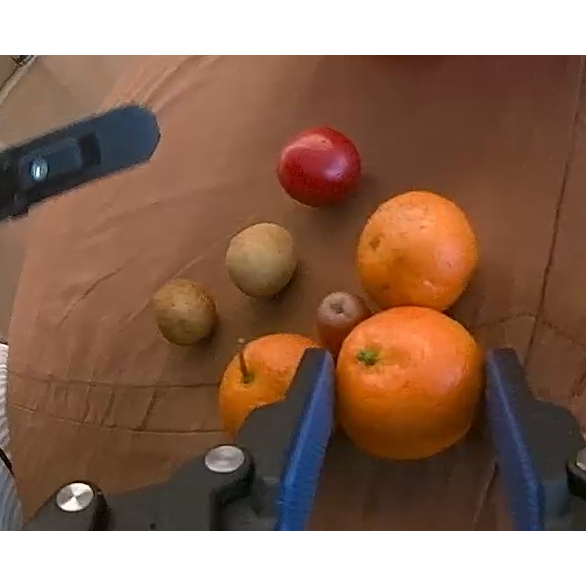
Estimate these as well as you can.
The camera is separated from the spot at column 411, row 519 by 12.6 cm.
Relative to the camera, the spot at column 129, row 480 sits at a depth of 19.4 cm.
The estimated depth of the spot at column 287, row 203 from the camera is 21.5 cm.
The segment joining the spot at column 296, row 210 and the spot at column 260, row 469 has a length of 14.1 cm.
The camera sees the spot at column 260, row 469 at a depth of 8.3 cm.
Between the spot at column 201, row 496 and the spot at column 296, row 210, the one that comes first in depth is the spot at column 201, row 496.
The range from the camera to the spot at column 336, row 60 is 25.0 cm.
